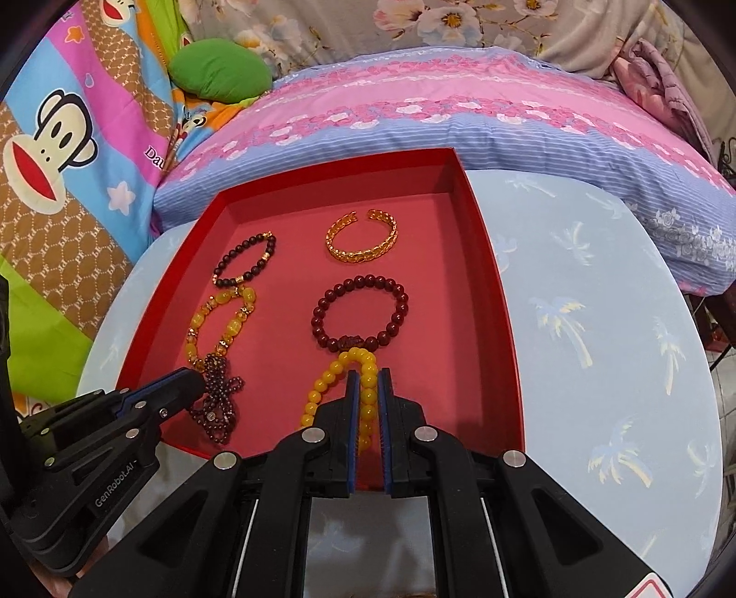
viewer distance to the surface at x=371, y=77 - 20.4 inches
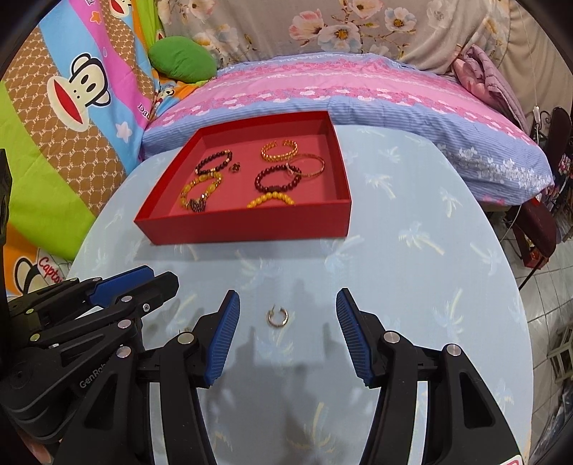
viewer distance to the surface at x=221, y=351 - 3.3 inches
